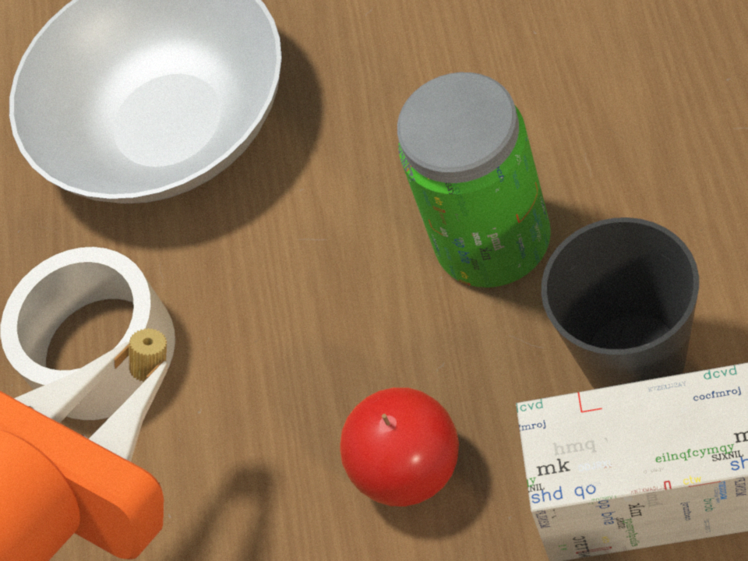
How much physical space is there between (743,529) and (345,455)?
22.4cm

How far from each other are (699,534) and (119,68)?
52.3 cm

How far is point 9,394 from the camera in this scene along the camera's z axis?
1108 mm

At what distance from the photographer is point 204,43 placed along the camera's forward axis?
1201mm

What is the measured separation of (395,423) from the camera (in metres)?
0.967

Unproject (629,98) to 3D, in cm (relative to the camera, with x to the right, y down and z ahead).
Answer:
(16.4, -11.7, 111.6)

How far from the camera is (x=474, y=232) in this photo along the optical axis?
1.008 meters

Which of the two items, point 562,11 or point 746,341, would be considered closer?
point 746,341

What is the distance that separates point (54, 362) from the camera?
111.2cm

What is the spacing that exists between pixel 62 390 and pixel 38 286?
0.549ft

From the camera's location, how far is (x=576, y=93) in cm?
112.8

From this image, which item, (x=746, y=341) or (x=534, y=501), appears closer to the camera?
(x=534, y=501)

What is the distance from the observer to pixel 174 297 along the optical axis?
3.665 ft

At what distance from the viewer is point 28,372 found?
1055mm

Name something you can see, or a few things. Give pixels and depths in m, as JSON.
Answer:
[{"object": "cup", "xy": [622, 300], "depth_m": 1.023}, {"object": "jar", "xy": [474, 178], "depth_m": 0.966}]

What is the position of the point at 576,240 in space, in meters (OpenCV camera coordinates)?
(0.113, -0.022, 0.971)

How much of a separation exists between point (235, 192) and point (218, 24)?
12.7 centimetres

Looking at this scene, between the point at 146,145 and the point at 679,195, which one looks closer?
the point at 679,195
